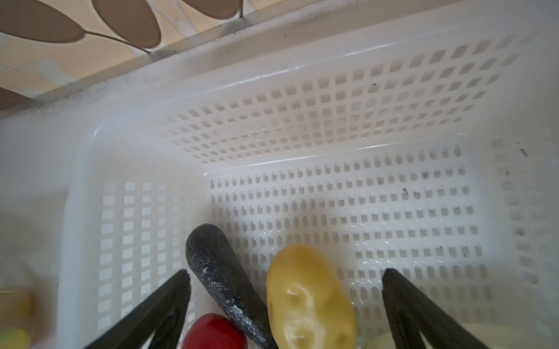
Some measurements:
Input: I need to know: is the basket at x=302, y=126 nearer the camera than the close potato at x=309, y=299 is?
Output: No.
